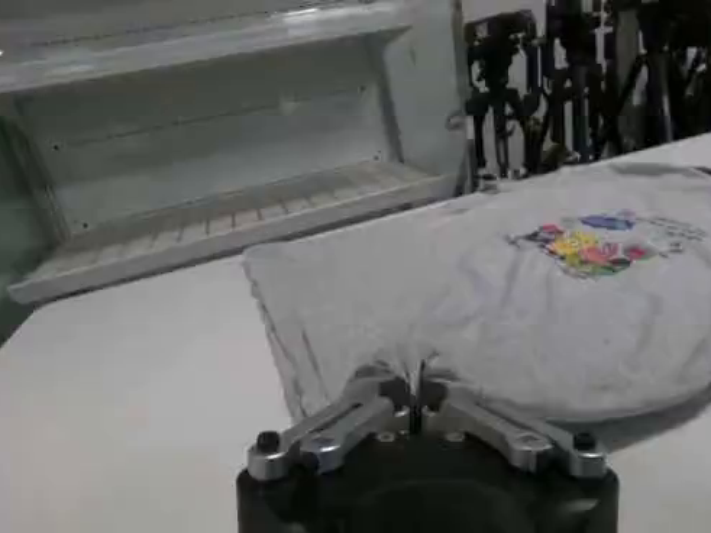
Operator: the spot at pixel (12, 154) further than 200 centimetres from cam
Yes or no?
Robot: no
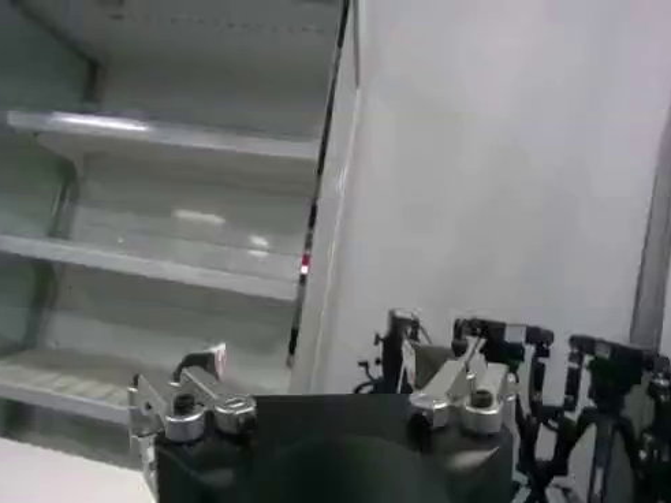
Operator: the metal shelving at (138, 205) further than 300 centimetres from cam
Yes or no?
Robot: no
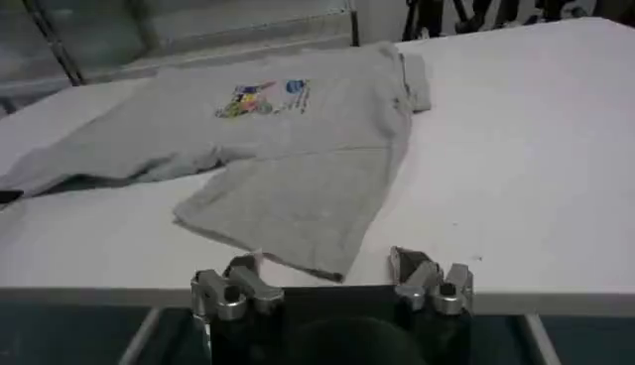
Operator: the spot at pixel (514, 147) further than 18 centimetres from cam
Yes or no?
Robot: yes
